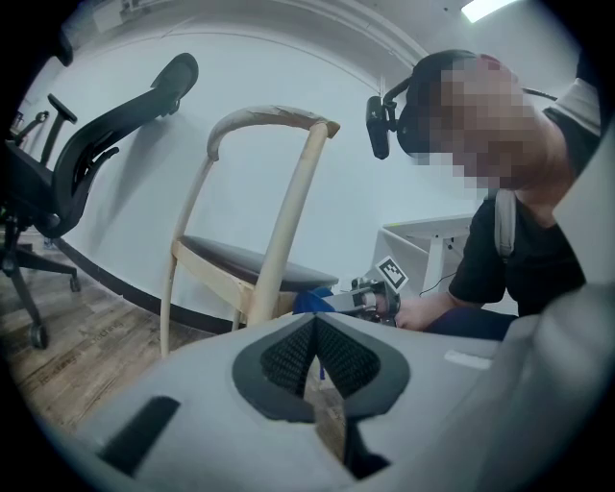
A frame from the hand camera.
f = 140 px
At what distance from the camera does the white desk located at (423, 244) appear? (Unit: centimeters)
The white desk located at (423, 244) sits 91.6 centimeters from the camera.
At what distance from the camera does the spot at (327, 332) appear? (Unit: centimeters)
The spot at (327, 332) sits 9.4 centimeters from the camera.
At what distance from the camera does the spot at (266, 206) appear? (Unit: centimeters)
The spot at (266, 206) sits 63.7 centimeters from the camera.
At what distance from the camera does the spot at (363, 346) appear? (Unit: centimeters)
The spot at (363, 346) sits 6.2 centimeters from the camera.
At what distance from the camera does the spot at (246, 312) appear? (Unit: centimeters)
The spot at (246, 312) sits 16.5 centimeters from the camera.
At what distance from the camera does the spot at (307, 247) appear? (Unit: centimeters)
The spot at (307, 247) sits 70.1 centimeters from the camera.
